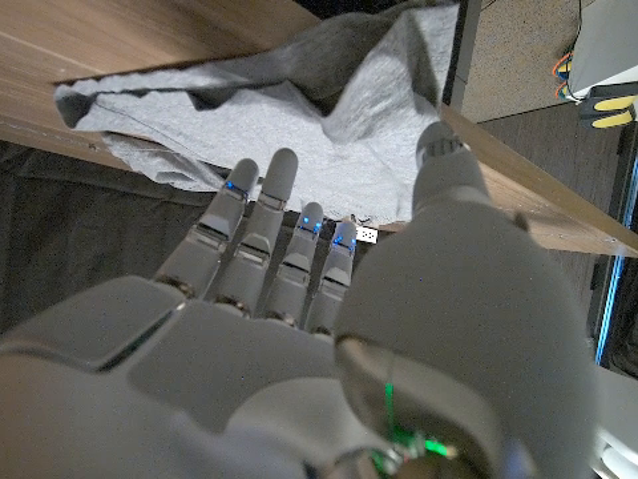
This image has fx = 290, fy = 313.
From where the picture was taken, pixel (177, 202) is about 75.6cm away.
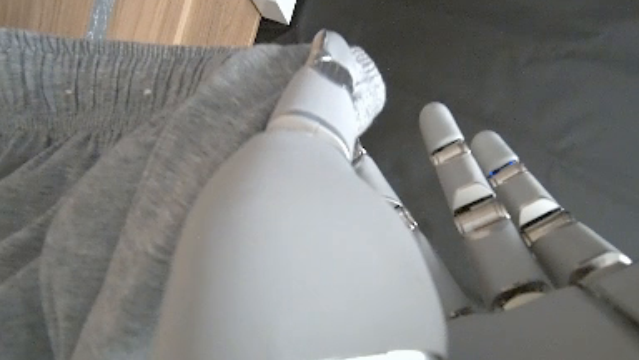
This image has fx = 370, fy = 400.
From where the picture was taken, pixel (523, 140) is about 47.0cm away.
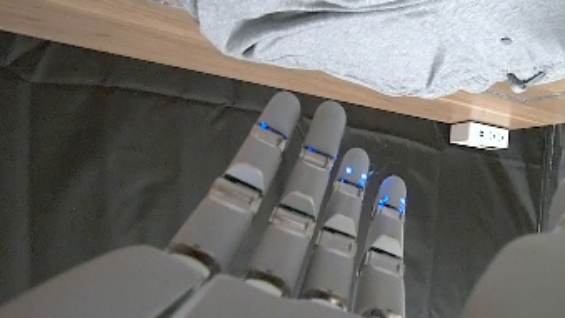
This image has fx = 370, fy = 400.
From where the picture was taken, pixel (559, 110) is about 66.0cm away.
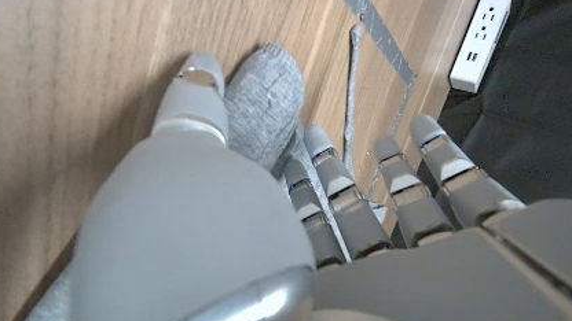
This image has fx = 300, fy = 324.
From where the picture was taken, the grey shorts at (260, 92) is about 15.2cm away.
